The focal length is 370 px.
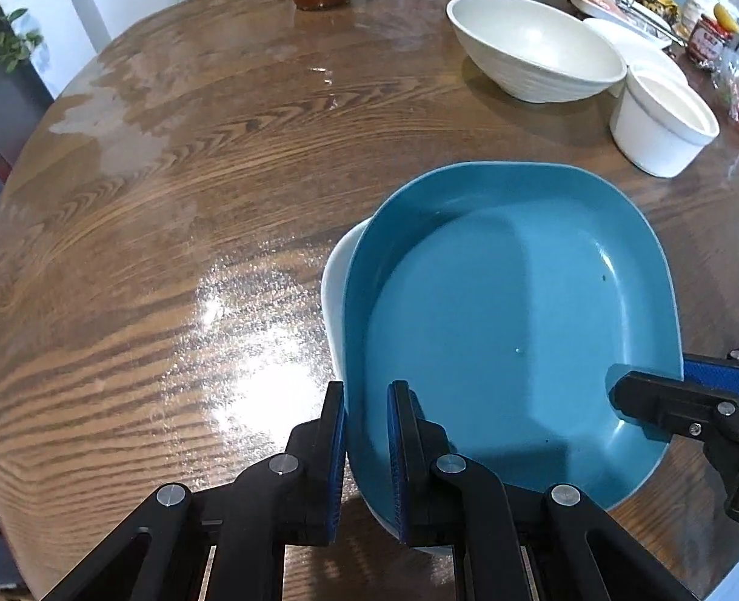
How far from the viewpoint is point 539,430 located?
0.123 metres

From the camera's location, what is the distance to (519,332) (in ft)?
0.431

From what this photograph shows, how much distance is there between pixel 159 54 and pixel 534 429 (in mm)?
471

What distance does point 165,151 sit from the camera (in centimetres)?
22.9

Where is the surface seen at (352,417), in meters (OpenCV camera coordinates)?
(-0.005, 0.036, 0.112)

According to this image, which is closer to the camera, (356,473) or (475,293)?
(356,473)

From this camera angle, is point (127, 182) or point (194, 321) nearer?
point (194, 321)

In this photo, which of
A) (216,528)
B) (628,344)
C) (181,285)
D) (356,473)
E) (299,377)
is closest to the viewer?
(216,528)

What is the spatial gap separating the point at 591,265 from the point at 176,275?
20.6 cm

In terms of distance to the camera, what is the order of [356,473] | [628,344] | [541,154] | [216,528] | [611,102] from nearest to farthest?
[216,528] < [356,473] < [628,344] < [541,154] < [611,102]

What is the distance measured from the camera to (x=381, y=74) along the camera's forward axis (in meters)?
0.256

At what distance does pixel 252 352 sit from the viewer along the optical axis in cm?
17.0

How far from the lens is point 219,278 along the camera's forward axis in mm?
186

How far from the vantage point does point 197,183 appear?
0.702 feet

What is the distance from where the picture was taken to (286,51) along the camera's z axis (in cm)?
27.7

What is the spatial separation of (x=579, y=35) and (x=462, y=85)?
0.125 meters

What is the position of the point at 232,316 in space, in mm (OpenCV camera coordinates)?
(-68, 8, 177)

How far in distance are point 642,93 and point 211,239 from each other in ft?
0.953

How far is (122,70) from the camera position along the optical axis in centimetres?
30.0

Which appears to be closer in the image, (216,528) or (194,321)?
(216,528)

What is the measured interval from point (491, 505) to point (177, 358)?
0.160 m

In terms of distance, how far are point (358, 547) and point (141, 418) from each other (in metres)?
0.121

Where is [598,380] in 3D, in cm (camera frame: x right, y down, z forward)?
(9.1, 3.2, 12.6)
